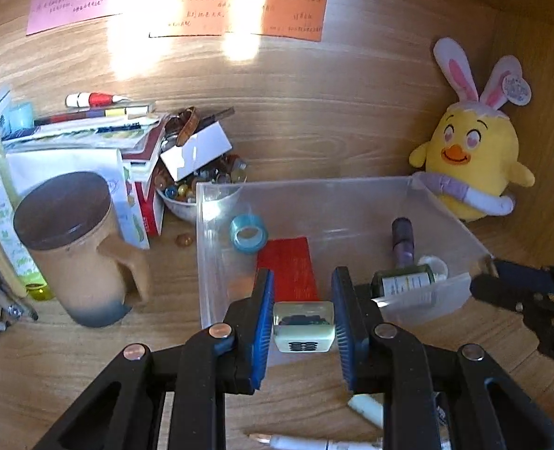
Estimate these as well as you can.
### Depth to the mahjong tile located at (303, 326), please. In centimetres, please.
10.9cm

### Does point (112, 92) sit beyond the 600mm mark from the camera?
No

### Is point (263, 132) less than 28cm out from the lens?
No

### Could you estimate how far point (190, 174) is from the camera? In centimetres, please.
30.1cm

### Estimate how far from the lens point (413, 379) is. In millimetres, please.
54mm

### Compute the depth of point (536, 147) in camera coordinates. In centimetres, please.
28.8cm

